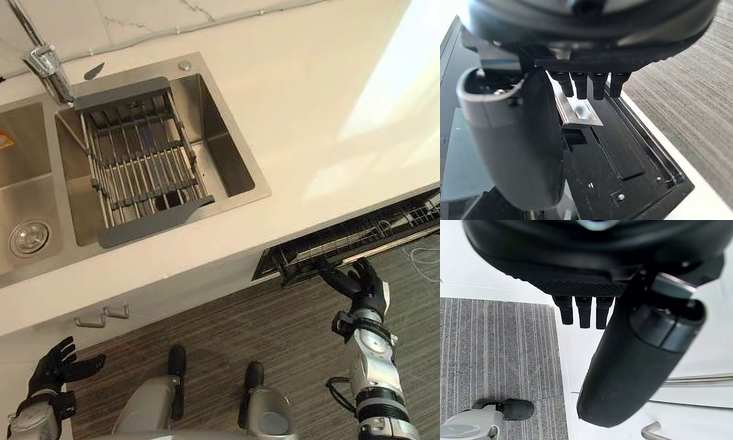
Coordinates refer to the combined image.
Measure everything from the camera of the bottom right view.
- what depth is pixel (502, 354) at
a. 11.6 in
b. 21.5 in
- b
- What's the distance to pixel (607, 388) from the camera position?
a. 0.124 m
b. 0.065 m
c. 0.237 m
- b
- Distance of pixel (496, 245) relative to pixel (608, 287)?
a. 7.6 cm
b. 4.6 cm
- b
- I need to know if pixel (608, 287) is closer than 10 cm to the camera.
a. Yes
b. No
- a
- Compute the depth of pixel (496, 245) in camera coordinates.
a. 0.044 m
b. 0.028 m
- a
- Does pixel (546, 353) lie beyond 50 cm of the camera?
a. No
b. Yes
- b
